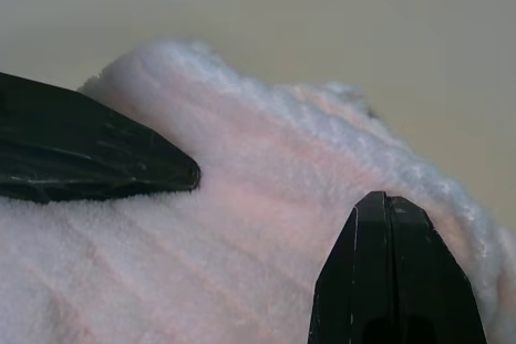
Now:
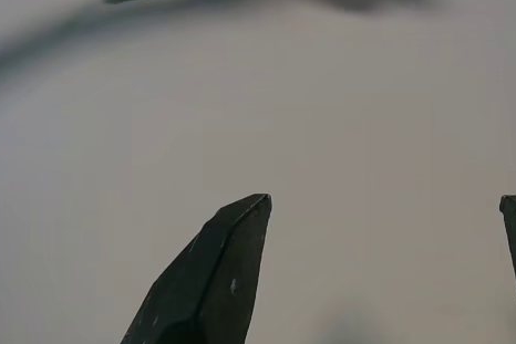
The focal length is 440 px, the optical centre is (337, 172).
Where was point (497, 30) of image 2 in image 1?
out of view
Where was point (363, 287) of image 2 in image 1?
out of view
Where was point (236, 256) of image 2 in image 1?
on the gripper
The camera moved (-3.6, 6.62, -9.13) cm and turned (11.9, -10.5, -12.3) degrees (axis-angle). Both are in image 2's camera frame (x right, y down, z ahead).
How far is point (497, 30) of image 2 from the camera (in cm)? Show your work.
Same point in image 1: out of view, so can't triangulate
Estimated depth ≈ 37.2 cm
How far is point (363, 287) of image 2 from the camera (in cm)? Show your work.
Same point in image 1: out of view, so can't triangulate
Estimated depth ≈ 19.3 cm
